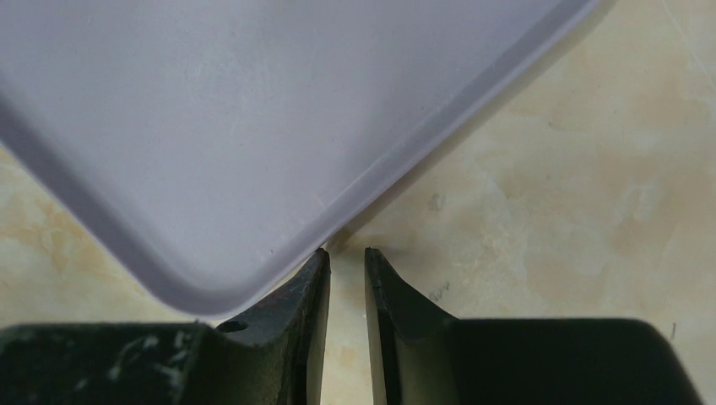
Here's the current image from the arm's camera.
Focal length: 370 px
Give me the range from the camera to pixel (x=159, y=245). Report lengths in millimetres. 170 millimetres.
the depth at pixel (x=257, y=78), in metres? 0.141 metres.
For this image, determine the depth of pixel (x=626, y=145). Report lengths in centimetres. 12.7 centimetres.
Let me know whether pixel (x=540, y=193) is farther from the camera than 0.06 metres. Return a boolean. True
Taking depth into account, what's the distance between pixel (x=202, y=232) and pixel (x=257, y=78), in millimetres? 73 millimetres.
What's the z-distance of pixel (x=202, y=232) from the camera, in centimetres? 16.4 centimetres.
